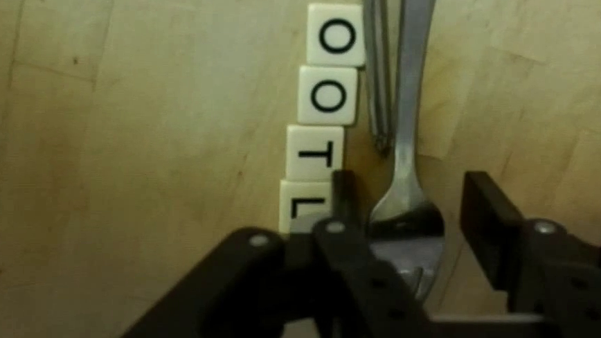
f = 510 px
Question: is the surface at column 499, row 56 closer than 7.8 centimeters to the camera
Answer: no

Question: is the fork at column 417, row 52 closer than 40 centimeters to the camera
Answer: yes

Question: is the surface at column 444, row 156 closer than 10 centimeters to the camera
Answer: no

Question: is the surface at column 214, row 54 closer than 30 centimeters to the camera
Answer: yes

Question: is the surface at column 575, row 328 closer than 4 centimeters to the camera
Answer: no

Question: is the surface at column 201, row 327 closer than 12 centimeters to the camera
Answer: yes

